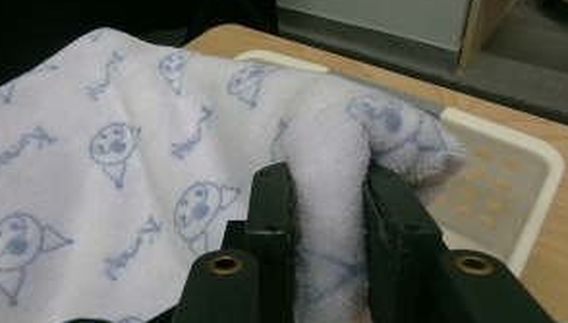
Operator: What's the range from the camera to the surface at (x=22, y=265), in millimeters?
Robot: About 136 mm
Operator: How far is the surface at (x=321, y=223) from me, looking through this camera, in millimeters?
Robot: About 89 mm
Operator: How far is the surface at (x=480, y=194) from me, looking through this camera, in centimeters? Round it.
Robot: About 24 cm
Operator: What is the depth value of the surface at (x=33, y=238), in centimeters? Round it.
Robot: About 14 cm
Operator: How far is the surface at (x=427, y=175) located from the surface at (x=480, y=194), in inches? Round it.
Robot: About 6 in
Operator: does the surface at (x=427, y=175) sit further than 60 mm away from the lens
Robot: Yep
